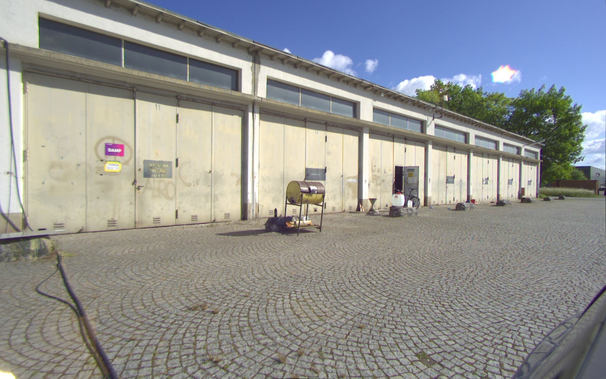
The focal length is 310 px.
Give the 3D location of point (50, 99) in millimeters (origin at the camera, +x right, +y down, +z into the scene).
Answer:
(-5666, -1889, 7160)

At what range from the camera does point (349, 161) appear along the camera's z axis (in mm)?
13786

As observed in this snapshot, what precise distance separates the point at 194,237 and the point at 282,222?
7.39 feet

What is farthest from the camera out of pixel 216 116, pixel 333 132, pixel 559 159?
pixel 559 159

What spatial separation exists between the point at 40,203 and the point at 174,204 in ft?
9.73

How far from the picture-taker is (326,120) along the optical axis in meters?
12.9

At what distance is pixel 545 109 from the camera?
34.8 metres

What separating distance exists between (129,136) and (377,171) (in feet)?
35.6

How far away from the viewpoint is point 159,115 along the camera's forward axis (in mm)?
8688

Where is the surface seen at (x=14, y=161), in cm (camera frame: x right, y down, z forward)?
(-596, -49, 657)

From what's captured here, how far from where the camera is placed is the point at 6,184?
6596mm

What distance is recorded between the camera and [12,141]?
21.3ft

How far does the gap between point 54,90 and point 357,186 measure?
36.2 ft

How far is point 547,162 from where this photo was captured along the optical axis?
119ft

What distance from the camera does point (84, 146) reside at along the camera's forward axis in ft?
24.8

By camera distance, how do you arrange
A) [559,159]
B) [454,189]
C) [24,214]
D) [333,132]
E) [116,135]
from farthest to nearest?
1. [559,159]
2. [454,189]
3. [333,132]
4. [116,135]
5. [24,214]

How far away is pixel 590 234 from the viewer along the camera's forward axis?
9.19 m

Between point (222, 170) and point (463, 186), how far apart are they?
58.1 feet

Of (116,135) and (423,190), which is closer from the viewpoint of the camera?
(116,135)

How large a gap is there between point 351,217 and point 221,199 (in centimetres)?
490

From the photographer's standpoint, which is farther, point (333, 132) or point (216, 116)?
point (333, 132)

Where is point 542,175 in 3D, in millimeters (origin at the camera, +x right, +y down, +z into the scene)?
(26158, -1092, 33637)

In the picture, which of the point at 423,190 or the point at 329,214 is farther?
the point at 423,190
